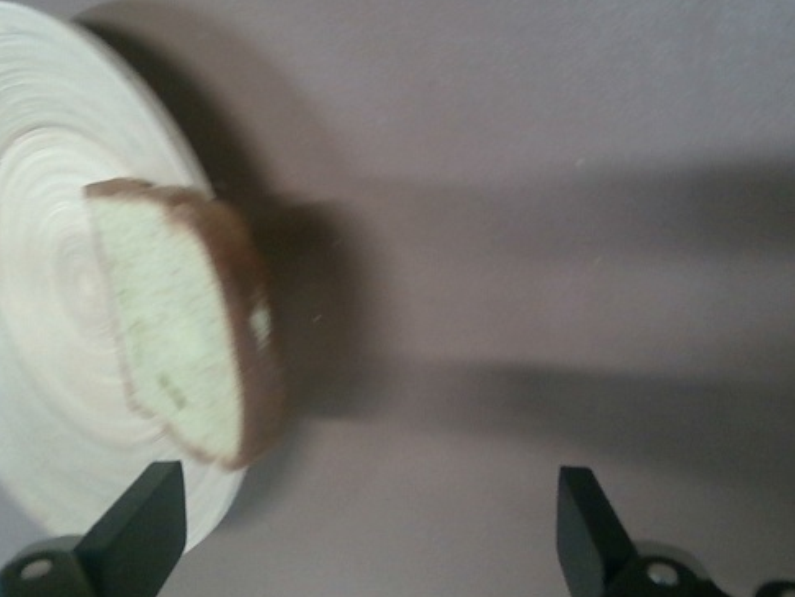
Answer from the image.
<question>to point at the bread how must the gripper move in left right and up down
Measure in cm.</question>
<answer>left by 7.6, then up by 2.4</answer>
<question>Looking down the gripper's axis, how far ahead of the tips is the bread? Measure in cm.</question>
<answer>8.0</answer>
